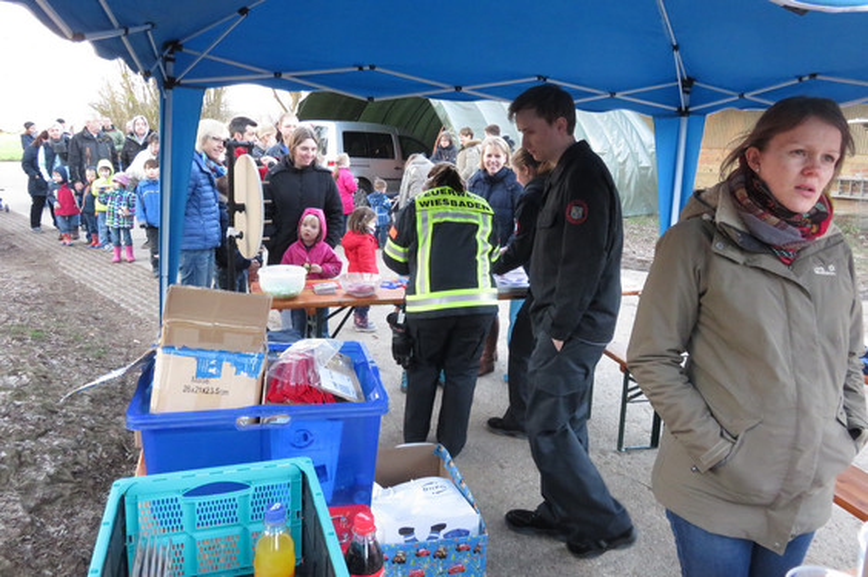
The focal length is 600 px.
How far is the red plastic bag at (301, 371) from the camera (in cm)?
166.3
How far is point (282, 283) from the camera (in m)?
3.57
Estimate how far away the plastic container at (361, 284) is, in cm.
380.7
